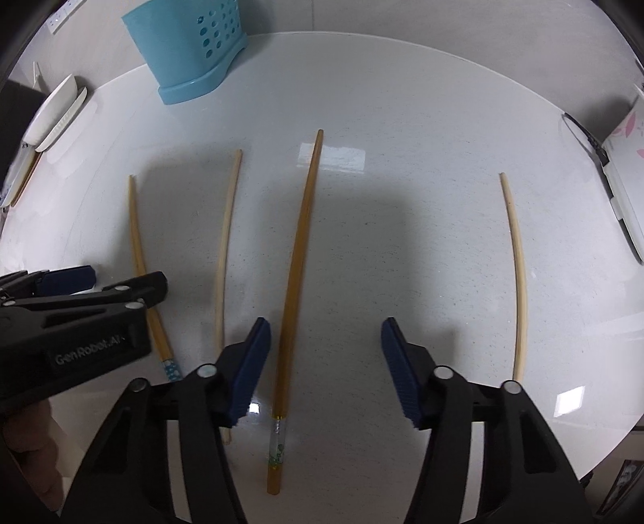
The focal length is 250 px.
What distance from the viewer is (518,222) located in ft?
0.487

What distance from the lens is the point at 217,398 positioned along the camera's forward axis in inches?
2.59

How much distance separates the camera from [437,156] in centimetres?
16.3

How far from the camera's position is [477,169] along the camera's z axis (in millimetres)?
161

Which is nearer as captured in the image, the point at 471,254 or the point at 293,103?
the point at 471,254

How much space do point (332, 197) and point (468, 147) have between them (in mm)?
130

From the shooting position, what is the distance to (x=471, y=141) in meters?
0.170

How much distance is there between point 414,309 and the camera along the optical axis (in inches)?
5.19

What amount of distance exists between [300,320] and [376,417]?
0.228ft

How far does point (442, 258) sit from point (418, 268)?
0.061ft

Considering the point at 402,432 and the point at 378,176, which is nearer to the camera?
the point at 402,432

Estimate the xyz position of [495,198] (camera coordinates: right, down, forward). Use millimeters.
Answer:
(128, -49, 154)

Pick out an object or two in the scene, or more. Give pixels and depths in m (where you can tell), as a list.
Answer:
- blue utensil holder (193, 52)
- pale chopstick (223, 250): 0.142 m

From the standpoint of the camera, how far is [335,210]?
0.149m

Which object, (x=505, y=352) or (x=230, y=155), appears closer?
(x=505, y=352)

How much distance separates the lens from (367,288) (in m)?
0.135

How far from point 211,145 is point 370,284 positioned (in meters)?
0.160

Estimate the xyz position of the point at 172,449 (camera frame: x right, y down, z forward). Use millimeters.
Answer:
(-101, 122, 103)
